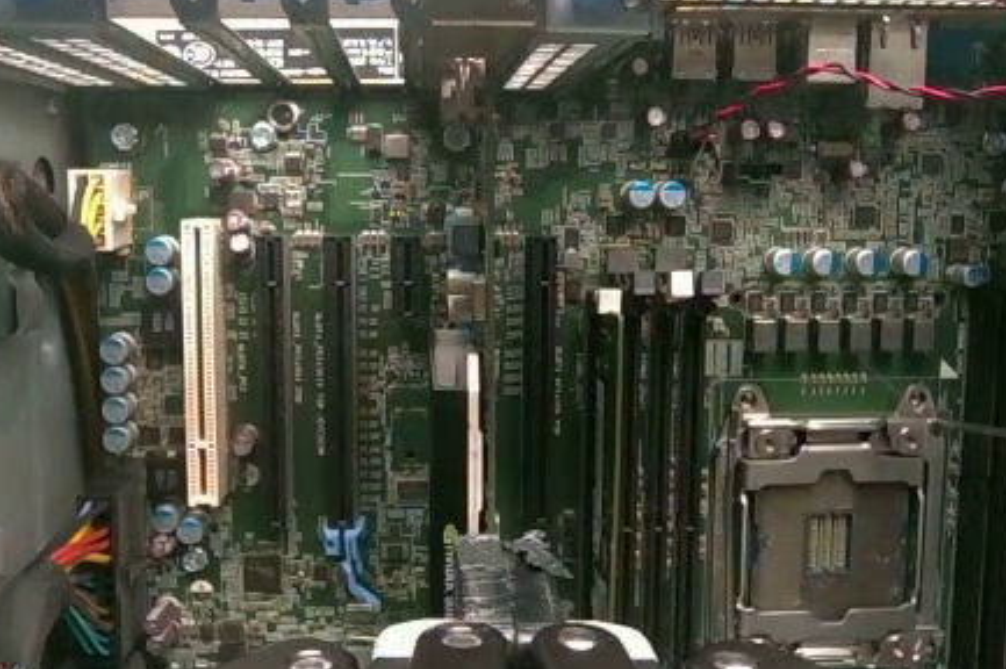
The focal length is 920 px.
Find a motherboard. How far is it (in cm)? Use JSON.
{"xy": [614, 324], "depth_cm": 25.9}
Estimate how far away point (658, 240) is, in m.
0.29
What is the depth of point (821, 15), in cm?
25.1
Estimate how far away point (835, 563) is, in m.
0.30
